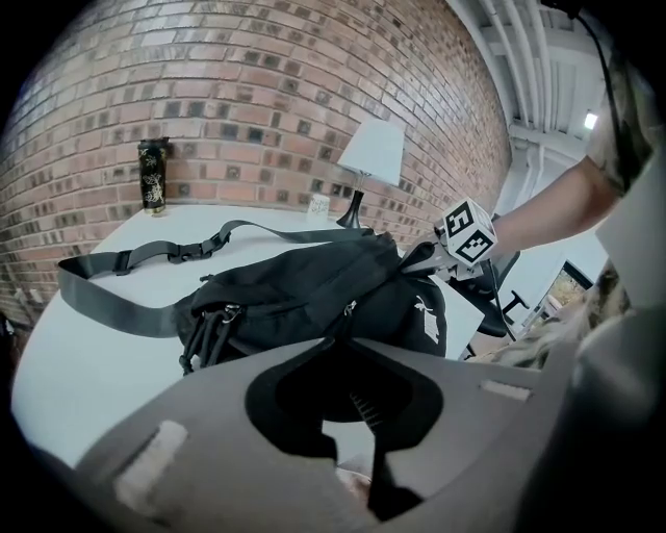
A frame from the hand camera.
Judging by eye, the spot at [230, 240] is 265 millimeters from the camera.
Of the spot at [270, 140] and the spot at [446, 302], the shallower in depth is the spot at [446, 302].
From the viewpoint of this photo, the spot at [435, 143] is 646 millimeters away.
The distance from the camera to the spot at [455, 152] comes out to 751 millimeters.
The 3D distance between the spot at [311, 208] and the spot at [253, 255] comes to 271 millimeters.
The estimated depth of the spot at [311, 208] from the camera is 464 millimeters.
